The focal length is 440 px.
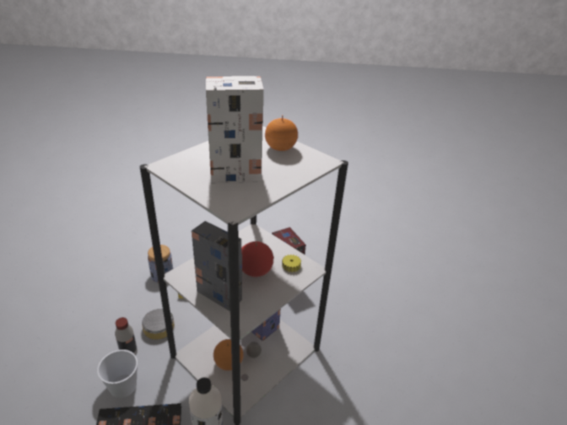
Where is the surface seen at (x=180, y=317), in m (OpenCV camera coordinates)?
(-0.293, 0.297, 1.235)

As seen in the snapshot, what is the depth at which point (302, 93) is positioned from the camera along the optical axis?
2686mm

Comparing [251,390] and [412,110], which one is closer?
[251,390]

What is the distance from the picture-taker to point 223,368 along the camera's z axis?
3.506ft

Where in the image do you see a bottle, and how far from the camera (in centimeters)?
(125, 336), 106.7 centimeters

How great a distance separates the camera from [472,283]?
1413 mm

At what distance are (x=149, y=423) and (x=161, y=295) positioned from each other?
0.933 feet

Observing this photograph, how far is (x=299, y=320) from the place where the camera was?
125.1 cm

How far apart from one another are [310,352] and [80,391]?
0.575 metres

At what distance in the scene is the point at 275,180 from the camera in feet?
2.569

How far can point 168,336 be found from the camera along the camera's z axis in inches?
42.17

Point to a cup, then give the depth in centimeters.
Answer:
(119, 371), 106.4 centimeters

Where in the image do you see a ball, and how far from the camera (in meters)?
[253, 349], 1.112 meters

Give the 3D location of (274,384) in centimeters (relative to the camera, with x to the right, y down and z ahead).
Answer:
(-2.2, 42.0, 107.6)

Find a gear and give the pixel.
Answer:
[291, 263]

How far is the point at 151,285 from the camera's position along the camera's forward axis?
132.9 cm

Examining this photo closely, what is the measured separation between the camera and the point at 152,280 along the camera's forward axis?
4.416 ft

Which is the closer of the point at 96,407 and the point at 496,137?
the point at 96,407

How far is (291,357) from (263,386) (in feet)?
0.360

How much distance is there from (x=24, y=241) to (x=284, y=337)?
3.127 feet

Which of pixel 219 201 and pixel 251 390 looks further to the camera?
pixel 251 390
